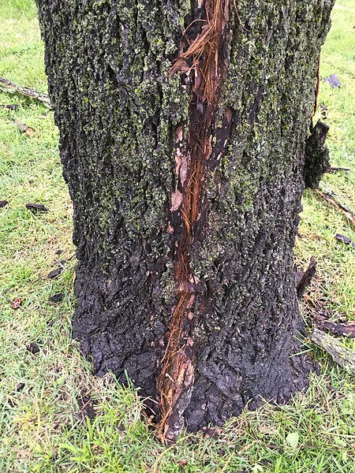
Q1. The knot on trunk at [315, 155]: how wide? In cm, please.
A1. About 5.3cm across.

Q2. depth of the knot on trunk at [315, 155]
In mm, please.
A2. 1441mm or so.

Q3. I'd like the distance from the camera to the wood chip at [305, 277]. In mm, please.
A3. I'd estimate 1672mm.

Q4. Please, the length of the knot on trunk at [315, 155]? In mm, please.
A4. I'd guess 152mm.

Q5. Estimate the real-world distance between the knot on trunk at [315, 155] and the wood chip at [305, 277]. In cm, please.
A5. 36.5cm

